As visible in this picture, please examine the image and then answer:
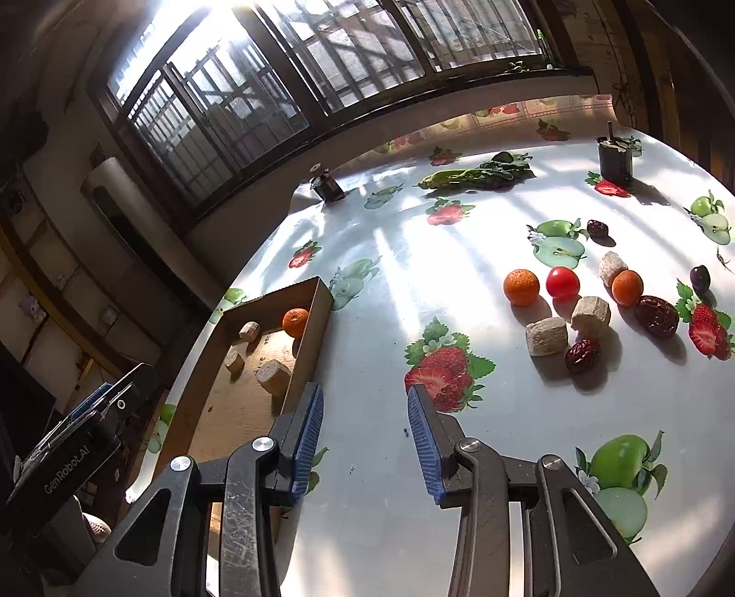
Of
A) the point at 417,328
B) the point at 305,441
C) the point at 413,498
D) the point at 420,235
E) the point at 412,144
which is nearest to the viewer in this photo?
the point at 305,441

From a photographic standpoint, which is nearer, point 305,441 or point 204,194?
point 305,441

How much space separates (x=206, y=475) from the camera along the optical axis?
65mm

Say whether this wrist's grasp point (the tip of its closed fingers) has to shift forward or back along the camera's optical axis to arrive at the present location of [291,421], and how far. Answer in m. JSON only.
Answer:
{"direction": "back", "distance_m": 0.037}

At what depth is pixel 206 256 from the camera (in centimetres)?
189.2

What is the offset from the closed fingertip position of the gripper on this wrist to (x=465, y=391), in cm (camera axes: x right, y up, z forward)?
(7.7, -2.0, 7.1)

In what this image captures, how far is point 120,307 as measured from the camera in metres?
1.397

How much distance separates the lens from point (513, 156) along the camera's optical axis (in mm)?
414

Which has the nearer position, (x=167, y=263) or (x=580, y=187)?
(x=580, y=187)

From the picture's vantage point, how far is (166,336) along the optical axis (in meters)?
1.675

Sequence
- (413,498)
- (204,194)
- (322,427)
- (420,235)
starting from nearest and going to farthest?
(413,498) → (322,427) → (420,235) → (204,194)

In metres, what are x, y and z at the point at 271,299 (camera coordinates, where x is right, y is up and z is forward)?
(-0.129, 0.025, 0.381)

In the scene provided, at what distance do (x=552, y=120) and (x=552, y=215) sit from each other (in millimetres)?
382

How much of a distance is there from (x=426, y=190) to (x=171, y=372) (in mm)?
1569

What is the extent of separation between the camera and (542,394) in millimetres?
166

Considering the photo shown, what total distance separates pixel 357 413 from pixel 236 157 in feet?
5.877

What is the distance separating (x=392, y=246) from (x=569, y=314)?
25.2 centimetres

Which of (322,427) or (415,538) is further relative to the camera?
(322,427)

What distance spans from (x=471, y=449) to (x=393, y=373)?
171 mm

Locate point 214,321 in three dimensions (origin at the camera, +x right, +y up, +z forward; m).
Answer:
(-0.269, -0.008, 0.460)

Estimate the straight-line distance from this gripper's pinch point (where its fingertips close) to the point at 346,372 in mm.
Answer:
143

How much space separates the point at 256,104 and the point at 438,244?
1.539 meters

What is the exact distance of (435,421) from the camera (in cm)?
9.0

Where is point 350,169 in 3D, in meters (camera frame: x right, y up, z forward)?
(-0.034, 0.391, 0.672)

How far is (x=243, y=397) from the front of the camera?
1.021 feet

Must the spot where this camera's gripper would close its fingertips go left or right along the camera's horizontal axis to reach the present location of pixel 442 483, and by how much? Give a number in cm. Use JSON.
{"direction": "right", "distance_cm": 2.1}

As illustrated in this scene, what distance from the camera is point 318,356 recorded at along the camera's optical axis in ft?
0.996
